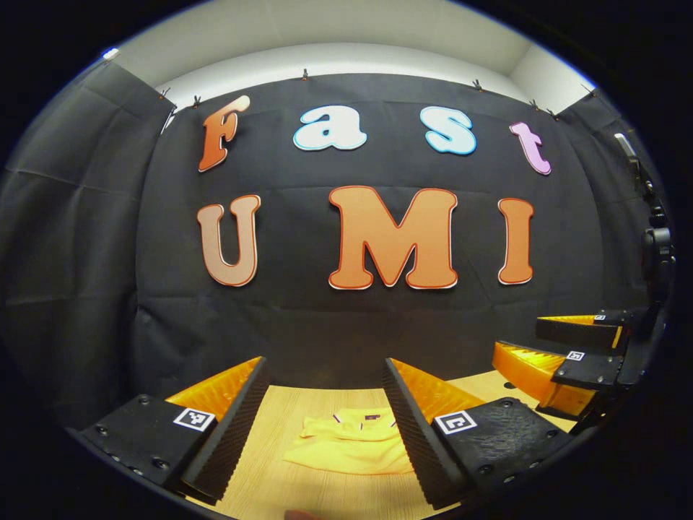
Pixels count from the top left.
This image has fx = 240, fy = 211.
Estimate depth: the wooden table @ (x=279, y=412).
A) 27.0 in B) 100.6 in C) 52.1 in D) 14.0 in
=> D
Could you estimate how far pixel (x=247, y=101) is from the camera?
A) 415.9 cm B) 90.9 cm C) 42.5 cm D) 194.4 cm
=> C
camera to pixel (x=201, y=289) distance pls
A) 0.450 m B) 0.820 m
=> A
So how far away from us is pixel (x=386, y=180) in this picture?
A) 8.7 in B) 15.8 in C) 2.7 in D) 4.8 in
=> B
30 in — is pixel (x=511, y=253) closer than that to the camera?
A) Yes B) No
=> A
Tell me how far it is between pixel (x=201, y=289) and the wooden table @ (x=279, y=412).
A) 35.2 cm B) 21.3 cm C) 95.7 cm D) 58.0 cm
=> A
